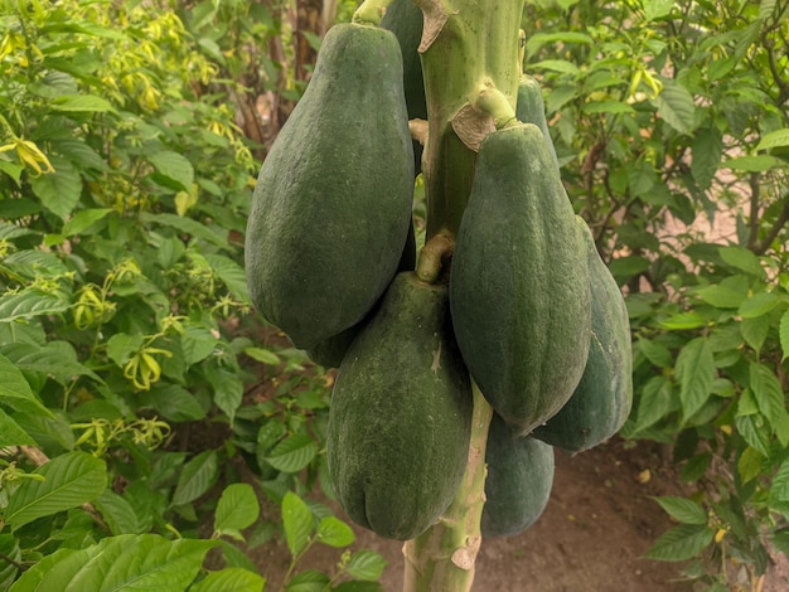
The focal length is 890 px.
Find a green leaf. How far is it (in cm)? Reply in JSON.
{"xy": [187, 227], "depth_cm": 123.0}
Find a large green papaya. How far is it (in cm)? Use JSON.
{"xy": [334, 193], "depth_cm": 67.1}
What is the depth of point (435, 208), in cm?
72.4
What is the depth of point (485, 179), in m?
0.674
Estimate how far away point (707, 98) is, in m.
1.321
